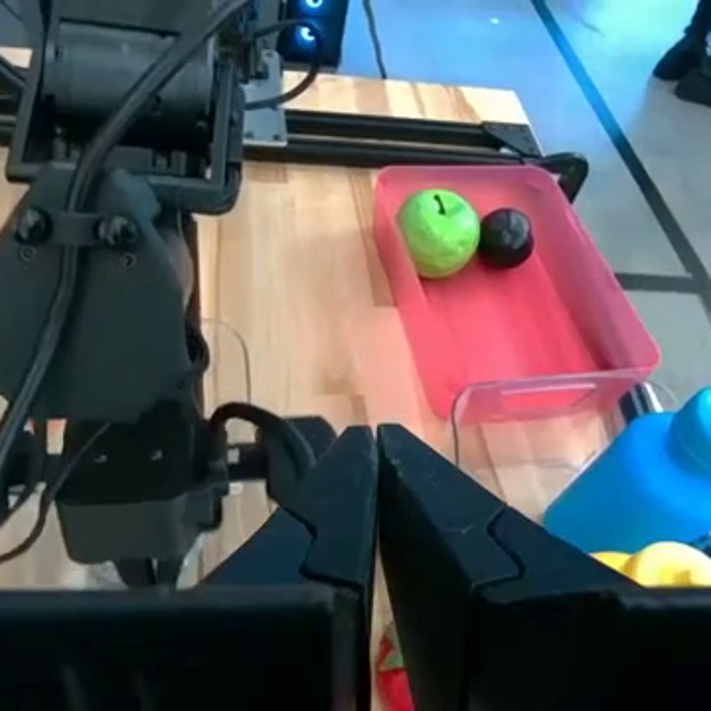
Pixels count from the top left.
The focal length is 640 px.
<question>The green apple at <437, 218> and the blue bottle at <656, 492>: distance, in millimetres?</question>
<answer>302</answer>
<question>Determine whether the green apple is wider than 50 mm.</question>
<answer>Yes.</answer>
